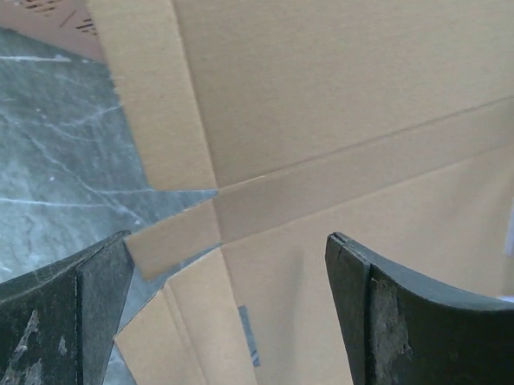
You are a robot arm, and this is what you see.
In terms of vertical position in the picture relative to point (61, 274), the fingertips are further up.
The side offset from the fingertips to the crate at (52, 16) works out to 23.9 cm to the left.
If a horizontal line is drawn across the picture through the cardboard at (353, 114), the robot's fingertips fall below it.
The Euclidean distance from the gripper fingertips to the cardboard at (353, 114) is 7.5 cm.
